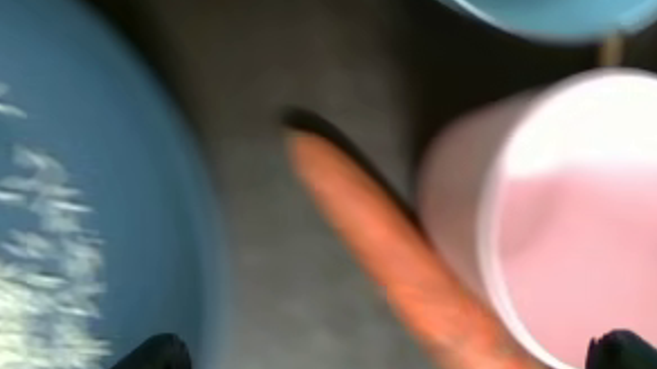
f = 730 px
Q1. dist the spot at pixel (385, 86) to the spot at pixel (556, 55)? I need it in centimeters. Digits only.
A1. 6.6

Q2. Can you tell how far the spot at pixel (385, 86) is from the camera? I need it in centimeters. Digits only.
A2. 24.5

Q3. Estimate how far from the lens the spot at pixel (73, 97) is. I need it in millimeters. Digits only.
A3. 208

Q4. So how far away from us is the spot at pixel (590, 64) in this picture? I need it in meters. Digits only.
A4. 0.260

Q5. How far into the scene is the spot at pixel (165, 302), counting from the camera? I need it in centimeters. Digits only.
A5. 21.2

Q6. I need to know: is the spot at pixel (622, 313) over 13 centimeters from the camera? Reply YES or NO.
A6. YES

